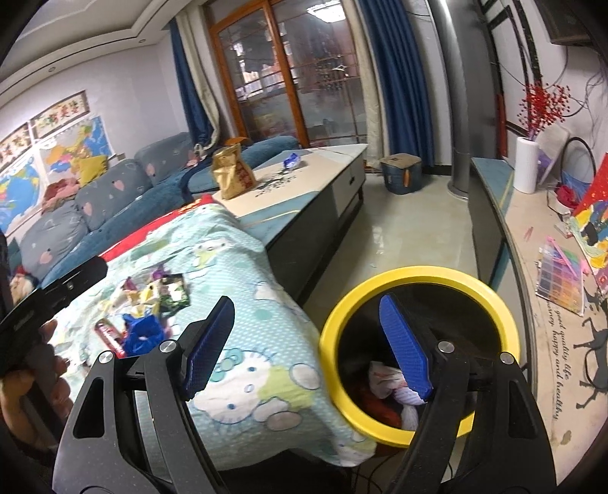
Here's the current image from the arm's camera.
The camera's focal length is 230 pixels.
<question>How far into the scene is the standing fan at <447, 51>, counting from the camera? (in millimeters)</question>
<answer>no standing fan in view</answer>
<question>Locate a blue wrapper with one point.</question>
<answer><292, 160></answer>
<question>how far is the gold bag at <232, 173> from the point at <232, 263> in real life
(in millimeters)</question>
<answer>810 millimetres</answer>
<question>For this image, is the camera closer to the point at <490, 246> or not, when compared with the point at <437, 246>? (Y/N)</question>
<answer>Y</answer>
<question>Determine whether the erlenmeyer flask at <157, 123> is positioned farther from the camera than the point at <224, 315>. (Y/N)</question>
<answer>erlenmeyer flask not found</answer>
